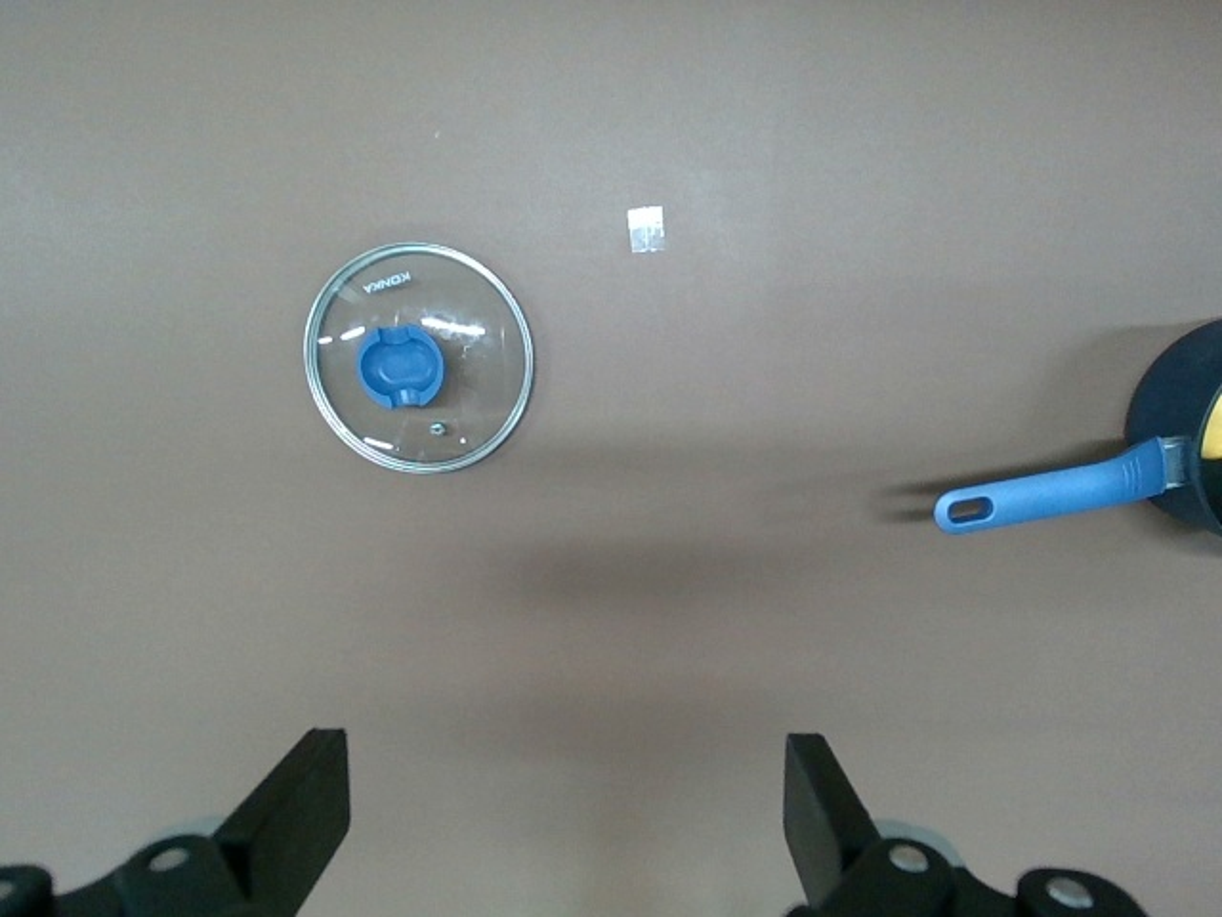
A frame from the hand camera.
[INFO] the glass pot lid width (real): 17 cm
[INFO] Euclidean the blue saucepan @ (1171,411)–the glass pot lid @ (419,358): 51 cm
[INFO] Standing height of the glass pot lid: 5 cm
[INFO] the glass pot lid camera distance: 50 cm
